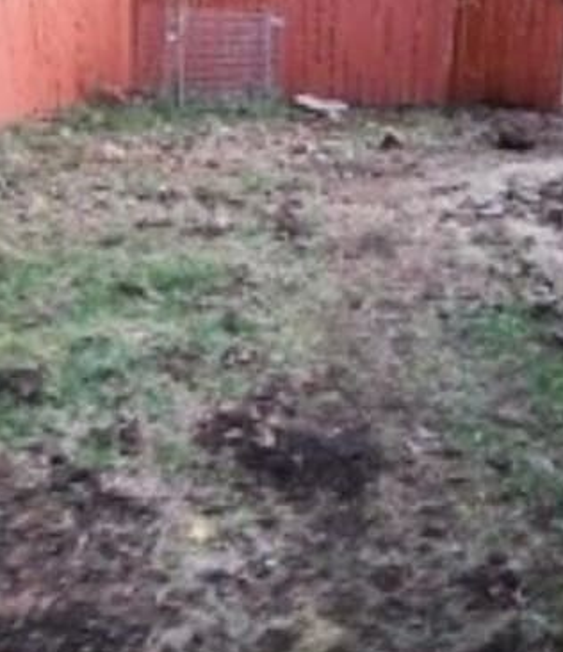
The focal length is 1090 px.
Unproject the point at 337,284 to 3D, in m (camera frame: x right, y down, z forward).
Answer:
(0.23, -0.17, 4.43)

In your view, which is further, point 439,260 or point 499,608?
point 439,260

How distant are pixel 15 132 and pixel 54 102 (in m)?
1.09

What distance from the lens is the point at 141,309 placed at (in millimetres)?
4065

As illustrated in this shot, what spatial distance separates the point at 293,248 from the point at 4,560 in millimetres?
2506

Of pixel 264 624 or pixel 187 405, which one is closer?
pixel 264 624

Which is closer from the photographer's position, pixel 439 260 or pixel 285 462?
pixel 285 462

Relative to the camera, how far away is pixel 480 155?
7.22 m

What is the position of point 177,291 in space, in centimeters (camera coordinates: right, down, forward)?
(-40, -14, 423)

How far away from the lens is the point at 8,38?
7.04 meters

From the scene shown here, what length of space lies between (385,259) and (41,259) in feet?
4.83

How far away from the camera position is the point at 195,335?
3819 mm

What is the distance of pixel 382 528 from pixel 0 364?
141 cm

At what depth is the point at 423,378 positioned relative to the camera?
141 inches

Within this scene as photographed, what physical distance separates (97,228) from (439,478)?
8.56 feet

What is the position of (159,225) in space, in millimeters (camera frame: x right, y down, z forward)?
(-585, -484, 5201)

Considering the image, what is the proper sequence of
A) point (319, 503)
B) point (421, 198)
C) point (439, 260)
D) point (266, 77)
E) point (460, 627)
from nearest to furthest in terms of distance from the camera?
point (460, 627) → point (319, 503) → point (439, 260) → point (421, 198) → point (266, 77)

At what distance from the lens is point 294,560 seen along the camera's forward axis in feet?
8.87

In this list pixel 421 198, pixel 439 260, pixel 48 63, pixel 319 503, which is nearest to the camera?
pixel 319 503

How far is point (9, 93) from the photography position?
7155 mm

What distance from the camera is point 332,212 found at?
5553 mm

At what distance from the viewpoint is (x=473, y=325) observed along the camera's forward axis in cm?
395

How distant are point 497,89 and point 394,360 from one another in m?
6.14
